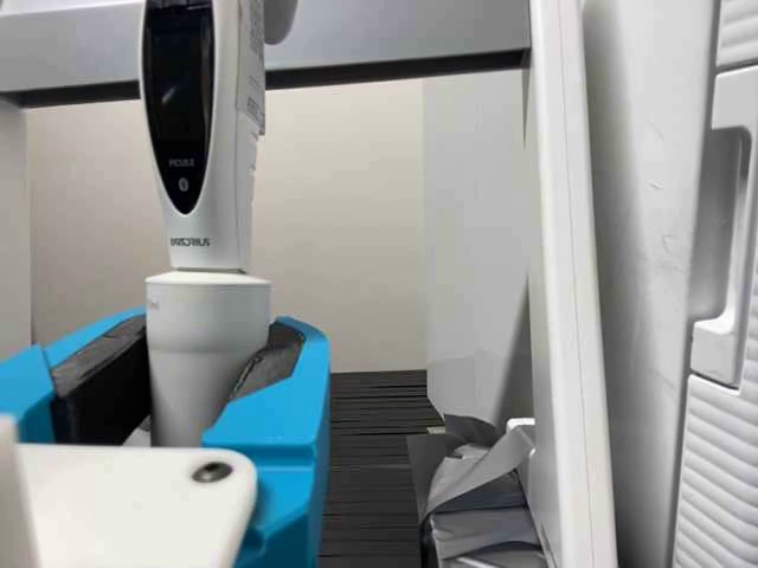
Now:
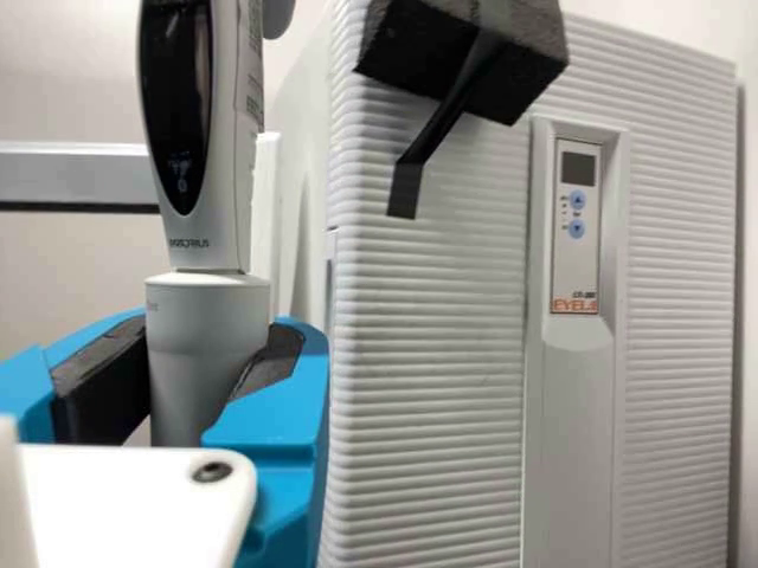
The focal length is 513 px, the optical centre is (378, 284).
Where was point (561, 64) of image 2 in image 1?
out of view
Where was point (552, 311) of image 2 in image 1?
out of view
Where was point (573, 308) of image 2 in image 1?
out of view
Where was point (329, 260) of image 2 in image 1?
[739, 130]
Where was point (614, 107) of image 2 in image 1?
out of view
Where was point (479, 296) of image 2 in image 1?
out of view
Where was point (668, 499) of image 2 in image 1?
out of view
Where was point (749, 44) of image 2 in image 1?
out of view
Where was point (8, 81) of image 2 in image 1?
out of view
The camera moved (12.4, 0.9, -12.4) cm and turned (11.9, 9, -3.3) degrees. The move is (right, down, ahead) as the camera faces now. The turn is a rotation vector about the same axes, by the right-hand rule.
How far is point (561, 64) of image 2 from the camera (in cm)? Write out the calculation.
Match in image 1: out of view, so can't triangulate
Depth ≈ 27.5 cm
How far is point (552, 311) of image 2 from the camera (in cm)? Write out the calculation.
Match in image 1: out of view, so can't triangulate
Depth ≈ 34.6 cm
